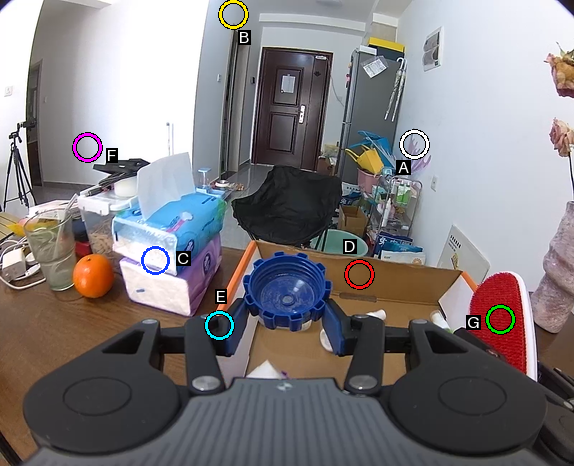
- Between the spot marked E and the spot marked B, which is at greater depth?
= spot marked B
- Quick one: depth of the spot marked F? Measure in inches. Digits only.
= 98.8
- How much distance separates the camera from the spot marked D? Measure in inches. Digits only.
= 14.6
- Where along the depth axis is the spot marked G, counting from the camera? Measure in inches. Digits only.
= 5.4
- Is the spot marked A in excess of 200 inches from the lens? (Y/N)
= N
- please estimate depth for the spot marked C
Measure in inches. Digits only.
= 11.1
